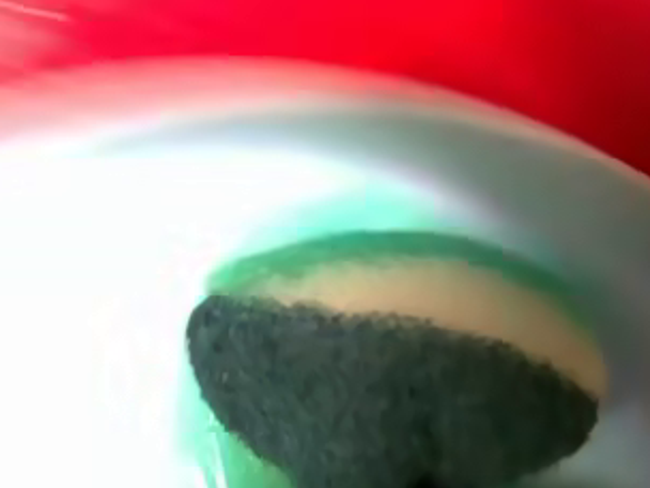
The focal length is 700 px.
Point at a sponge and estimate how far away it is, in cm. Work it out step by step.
Location: (396, 358)
Edges: (231, 431), (563, 292)
Span in pixels = √((563 - 231)² + (431 - 292)²) = 360 px
Real span ≈ 4.8 cm
Distance from the camera = focal length × real span / span in pixels = 700 × 4.8 / 360 = 9.3 cm
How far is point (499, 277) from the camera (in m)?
0.094
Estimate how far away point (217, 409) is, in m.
0.089
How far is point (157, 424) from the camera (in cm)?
9.2
